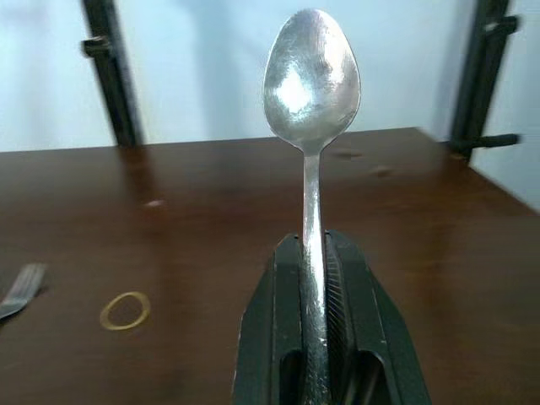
The distance between the lens and the spoon @ <311, 84> is 130 mm.
Of pixel <310, 116> and pixel <113, 61>, the one farther from the camera is pixel <113, 61>.
Along the camera's viewing axis, pixel <346, 251> is 89 mm out.
Along the camera's viewing axis, pixel <10, 288> is 325 mm out.
The 3D distance between the spoon @ <311, 84> and pixel <157, 309> comes to 247 mm.
Given pixel <157, 309> and pixel <462, 122>, the farther one from the lens is pixel <462, 122>.
The camera's distance to pixel <43, 299> comes out to 311 mm.
